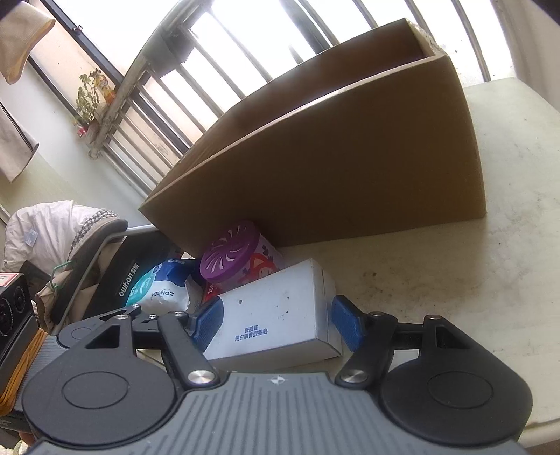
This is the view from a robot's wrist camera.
Locate the white soap box with one point.
277,315
